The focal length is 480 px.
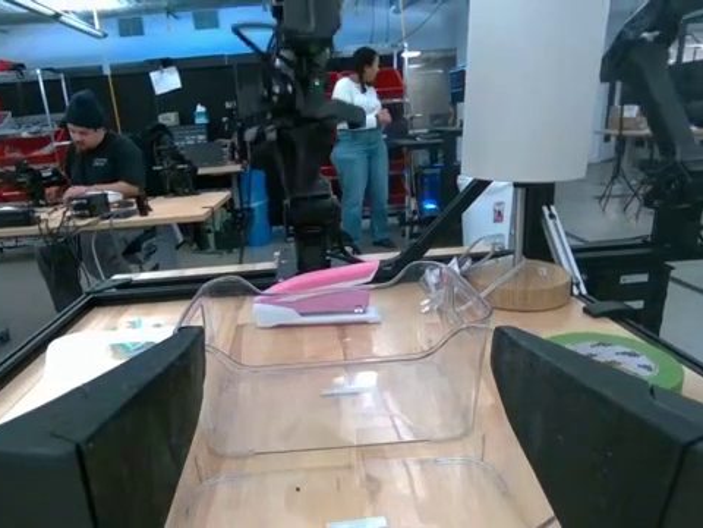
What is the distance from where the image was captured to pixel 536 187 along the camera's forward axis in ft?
2.321

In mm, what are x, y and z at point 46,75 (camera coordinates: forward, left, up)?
(3849, 2624, 1621)

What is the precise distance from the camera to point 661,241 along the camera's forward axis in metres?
0.812

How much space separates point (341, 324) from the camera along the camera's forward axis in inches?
25.00

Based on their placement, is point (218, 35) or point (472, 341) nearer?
point (472, 341)

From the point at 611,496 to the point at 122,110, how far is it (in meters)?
4.641

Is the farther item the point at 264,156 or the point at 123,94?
the point at 123,94

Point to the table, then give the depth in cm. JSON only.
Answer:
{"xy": [164, 210], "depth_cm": 197.2}

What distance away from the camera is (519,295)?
0.648 meters

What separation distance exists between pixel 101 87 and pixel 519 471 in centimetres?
462.0

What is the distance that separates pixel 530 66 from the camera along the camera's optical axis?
572 mm

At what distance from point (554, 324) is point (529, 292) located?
5.4cm

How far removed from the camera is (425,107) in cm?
420.9

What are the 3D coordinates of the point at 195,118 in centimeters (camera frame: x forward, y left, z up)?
(408.5, 137.9, 128.5)

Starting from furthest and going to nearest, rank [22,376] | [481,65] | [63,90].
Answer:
[63,90] > [481,65] > [22,376]

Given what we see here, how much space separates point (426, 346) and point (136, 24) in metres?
4.714

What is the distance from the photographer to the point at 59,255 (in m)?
1.881

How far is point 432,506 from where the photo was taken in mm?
331
